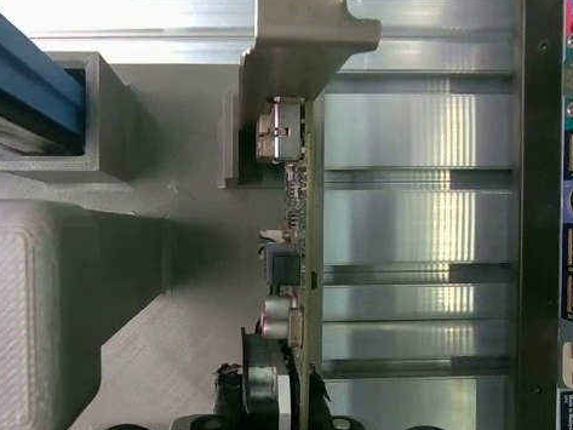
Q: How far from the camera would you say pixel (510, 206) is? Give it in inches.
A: 8.1
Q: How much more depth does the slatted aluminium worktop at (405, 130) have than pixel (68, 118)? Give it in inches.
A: 2.6
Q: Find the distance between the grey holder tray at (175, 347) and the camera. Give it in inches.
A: 7.4
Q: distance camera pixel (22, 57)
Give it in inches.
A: 4.3
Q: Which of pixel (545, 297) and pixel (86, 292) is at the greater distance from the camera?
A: pixel (545, 297)
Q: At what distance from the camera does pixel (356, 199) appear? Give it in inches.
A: 8.0
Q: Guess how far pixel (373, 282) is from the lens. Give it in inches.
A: 8.0
